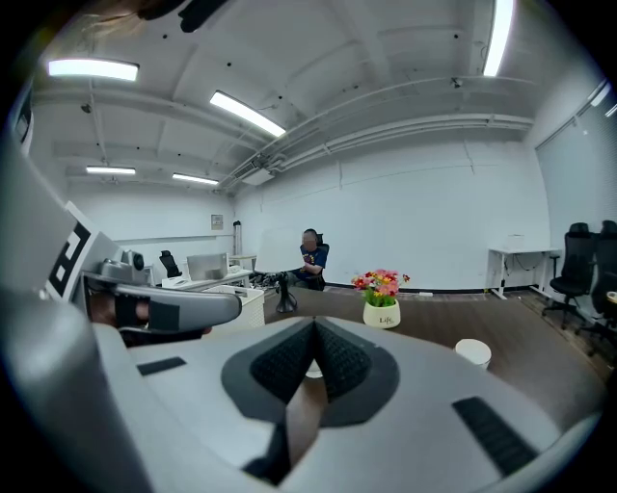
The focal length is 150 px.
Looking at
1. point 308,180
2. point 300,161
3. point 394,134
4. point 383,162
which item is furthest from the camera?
point 308,180

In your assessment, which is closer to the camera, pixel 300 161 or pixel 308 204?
pixel 300 161

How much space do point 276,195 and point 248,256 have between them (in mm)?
1815

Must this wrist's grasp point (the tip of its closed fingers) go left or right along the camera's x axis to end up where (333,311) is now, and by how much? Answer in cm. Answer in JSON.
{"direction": "right", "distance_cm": 7.8}

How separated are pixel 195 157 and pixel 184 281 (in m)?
3.627

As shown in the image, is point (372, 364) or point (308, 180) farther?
point (308, 180)

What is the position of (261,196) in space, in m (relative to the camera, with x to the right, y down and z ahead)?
(-1.677, -1.487, 4.195)

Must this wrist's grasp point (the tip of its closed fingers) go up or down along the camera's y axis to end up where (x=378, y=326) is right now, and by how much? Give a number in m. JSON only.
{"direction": "down", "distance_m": 0.209}

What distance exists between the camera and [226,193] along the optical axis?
4.829 metres

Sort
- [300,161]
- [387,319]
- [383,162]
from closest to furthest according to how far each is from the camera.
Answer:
[387,319] → [383,162] → [300,161]

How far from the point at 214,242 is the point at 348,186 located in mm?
4676

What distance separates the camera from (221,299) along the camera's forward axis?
4.25 inches

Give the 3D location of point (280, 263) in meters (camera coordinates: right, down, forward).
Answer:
(-0.133, 0.069, 0.525)

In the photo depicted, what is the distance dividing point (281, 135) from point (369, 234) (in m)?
2.306

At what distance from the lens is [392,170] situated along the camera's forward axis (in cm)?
227.5

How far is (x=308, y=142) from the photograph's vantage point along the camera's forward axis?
292.8 cm

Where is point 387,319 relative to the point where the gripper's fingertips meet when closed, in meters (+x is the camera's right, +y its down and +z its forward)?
(0.230, 0.182, 0.294)

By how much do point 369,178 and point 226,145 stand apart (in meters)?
3.349

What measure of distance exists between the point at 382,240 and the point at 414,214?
27.97 inches

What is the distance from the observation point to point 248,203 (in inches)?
181.11

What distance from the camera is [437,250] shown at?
6.451 feet

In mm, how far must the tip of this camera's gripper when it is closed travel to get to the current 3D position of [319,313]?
506

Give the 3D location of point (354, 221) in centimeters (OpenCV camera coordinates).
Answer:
(73.9, -44.5, 272.7)

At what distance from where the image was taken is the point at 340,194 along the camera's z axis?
9.344 feet

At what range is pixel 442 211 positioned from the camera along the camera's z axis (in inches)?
74.24

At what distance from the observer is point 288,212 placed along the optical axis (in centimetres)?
361.1
